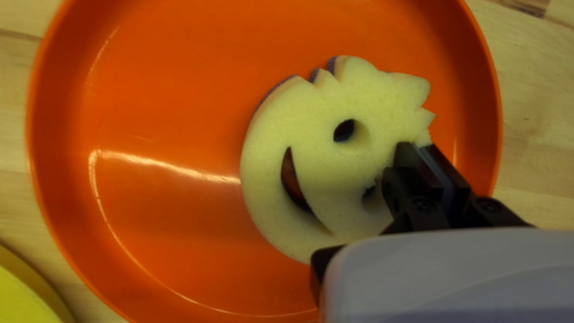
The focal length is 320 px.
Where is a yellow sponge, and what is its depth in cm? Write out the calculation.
Position in the image: (299, 120)
Edge pixels: (278, 249), (377, 69)
Size in the image = √((377 − 278)² + (249 − 69)²) = 205 px
Actual size ≈ 10.2 cm
Distance = focal length × actual size ÷ size in the image = 320 × 10.2 ÷ 205 = 15.9 cm
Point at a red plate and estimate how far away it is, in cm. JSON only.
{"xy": [149, 90], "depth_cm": 16.7}
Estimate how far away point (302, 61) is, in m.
0.174
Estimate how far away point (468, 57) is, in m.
0.173
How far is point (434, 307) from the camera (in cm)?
6.3
